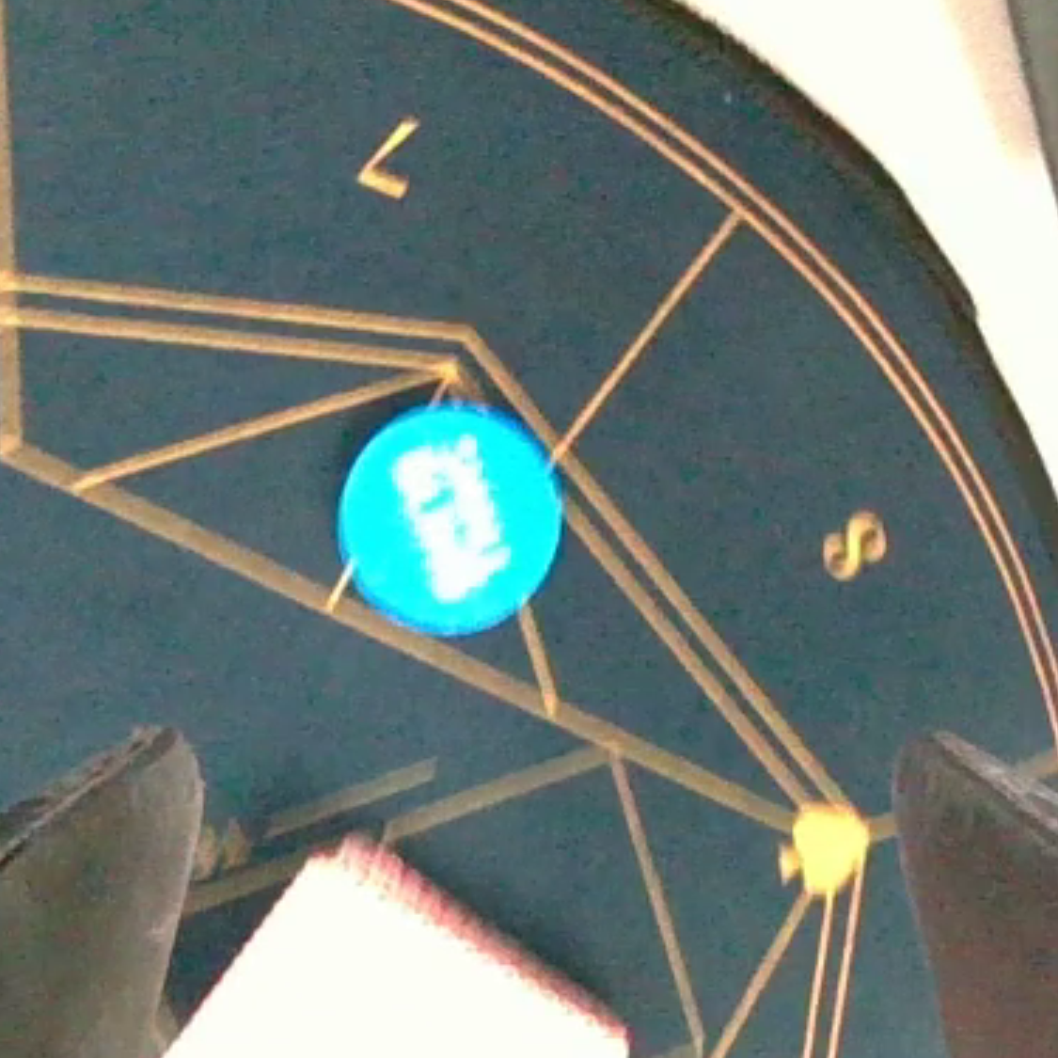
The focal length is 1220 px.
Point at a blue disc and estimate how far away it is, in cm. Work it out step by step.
Location: (450, 517)
Endpoints: (450, 402), (450, 636)
Span in pixels = 636 - 402 = 234 px
Physical span ~ 5.3 cm
Depth = focal length * physical span / span in pixels = 1220 * 5.3 / 234 = 27.6 cm
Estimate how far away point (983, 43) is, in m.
0.293
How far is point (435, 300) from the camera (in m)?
0.271
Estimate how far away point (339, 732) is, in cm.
28.2
